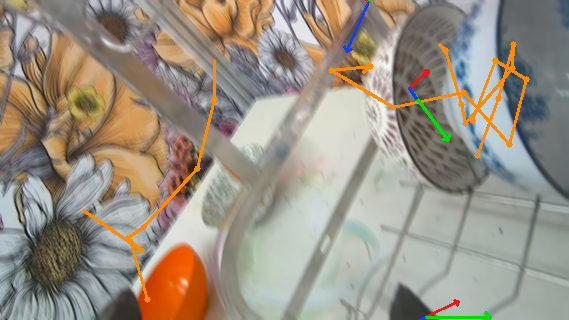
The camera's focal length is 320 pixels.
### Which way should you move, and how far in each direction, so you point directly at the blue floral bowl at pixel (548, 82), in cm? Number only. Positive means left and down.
[-17.9, -1.9]

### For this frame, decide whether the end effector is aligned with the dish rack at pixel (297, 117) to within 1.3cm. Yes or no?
no

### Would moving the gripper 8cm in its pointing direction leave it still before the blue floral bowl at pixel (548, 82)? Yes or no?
yes

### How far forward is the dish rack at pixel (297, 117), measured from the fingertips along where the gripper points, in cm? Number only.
13.4

